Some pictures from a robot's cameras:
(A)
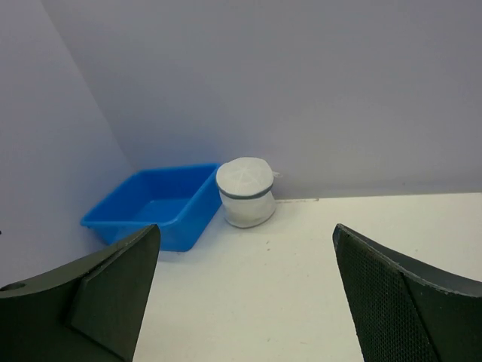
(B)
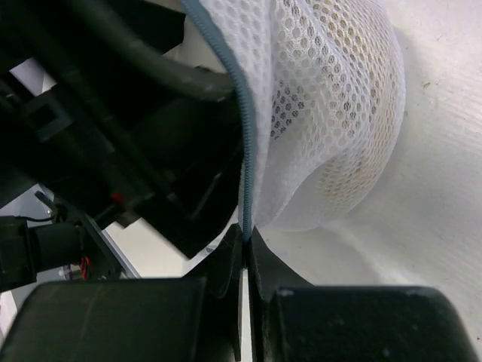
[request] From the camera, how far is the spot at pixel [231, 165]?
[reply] 0.112 metres
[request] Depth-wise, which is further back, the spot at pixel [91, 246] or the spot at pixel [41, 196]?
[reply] the spot at pixel [41, 196]
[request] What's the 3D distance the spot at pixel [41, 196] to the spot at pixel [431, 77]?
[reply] 0.580 metres
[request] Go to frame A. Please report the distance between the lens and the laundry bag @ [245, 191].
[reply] 0.748 metres
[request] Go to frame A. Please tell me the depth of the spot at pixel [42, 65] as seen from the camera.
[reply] 0.845 metres
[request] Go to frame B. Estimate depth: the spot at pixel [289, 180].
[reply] 0.136 metres
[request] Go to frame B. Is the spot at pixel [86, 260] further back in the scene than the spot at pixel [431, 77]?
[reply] yes
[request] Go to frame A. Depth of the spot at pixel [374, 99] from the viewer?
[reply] 0.681 metres
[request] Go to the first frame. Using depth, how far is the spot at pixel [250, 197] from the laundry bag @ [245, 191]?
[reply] 0.020 metres
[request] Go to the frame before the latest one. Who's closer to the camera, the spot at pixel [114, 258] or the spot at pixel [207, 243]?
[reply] the spot at pixel [114, 258]
